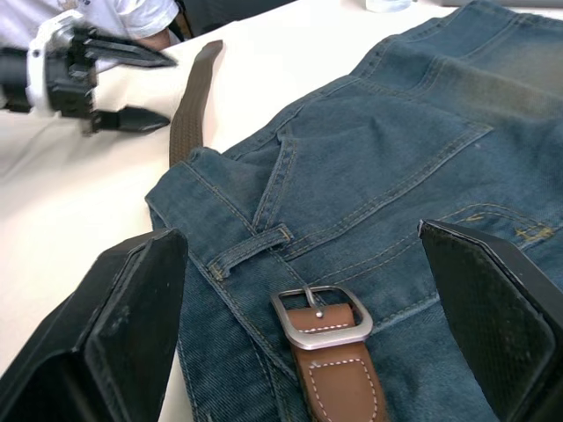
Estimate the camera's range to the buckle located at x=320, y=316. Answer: About 167 mm.
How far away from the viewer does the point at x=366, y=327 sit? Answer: About 159 mm.
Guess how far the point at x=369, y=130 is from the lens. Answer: About 280 mm.
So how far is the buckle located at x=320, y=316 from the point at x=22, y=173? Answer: About 368 mm.
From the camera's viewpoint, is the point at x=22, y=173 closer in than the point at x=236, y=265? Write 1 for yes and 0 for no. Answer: 0
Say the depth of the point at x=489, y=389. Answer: About 70 mm.
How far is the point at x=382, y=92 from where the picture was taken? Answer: About 317 mm.
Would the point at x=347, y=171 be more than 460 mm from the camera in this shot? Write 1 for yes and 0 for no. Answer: 0
